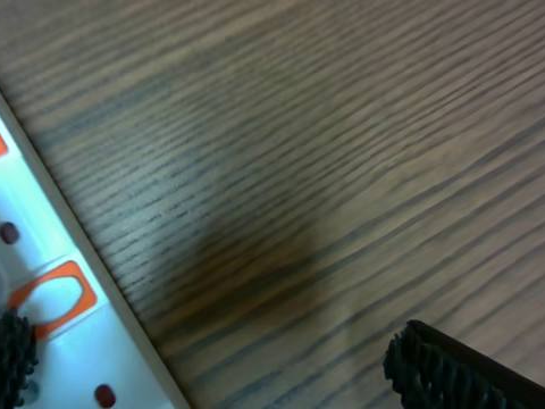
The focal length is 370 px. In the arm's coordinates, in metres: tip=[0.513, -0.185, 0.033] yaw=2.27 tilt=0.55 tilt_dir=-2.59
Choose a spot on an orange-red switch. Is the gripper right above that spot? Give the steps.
Orange-red switch: at (50, 297)
Spot straight below the gripper: (212, 314)
Offset right in the picture ≈ -0.048 m
Offset up in the picture ≈ 0.009 m
Picture right, in the arm's axes = (cos(yaw), sin(yaw)) = (cos(2.27), sin(2.27)) = (-0.644, 0.765)
Picture up, in the arm's axes = (-sin(yaw), cos(yaw)) = (-0.765, -0.644)
Move = offset right × picture right + offset up × picture up = -0.048 × (-0.644, 0.765) + 0.009 × (-0.765, -0.644) = (0.024, -0.043) m
Goal = tip + move = (0.513, -0.185) + (0.024, -0.043) = (0.537, -0.228) m
Distance to move = √(0.024² + (-0.043)²) = 0.049 m
Lined up (within 0.02 m)? 0.049 ≥ 0.02, so no
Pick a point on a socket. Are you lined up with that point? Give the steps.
Socket: at (107, 352)
Spot straight below the gripper: (212, 314)
Offset right in the picture ≈ -0.031 m
Offset up in the picture ≈ -0.006 m
Picture right, in the arm's axes = (cos(yaw), sin(yaw)) = (cos(2.27), sin(2.27)) = (-0.644, 0.765)
Picture up, in the arm's axes = (-sin(yaw), cos(yaw)) = (-0.765, -0.644)
Move = offset right × picture right + offset up × picture up = -0.031 × (-0.644, 0.765) + (-0.006) × (-0.765, -0.644) = (0.025, -0.020) m
Goal = tip + move = (0.513, -0.185) + (0.025, -0.020) = (0.538, -0.205) m
Distance to move = √(0.025² + (-0.020)²) = 0.032 m
Lined up (within 0.02 m)? 0.032 ≥ 0.02, so no
